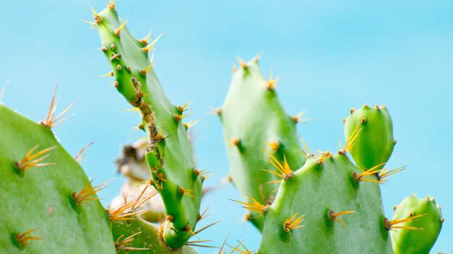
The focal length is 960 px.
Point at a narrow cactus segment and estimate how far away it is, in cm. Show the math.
Pixel: (156, 127)
Opposite edges: (110, 4), (191, 236)
Apparent span = √((191 − 110)² + (236 − 4)²) = 246 px
True span ≈ 18.5 cm
Distance = focal length × true span ÷ apparent span = 960 × 18.5 ÷ 246 = 72.2 cm
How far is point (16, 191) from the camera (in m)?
0.623
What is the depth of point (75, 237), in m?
0.643
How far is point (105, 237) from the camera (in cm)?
66.7
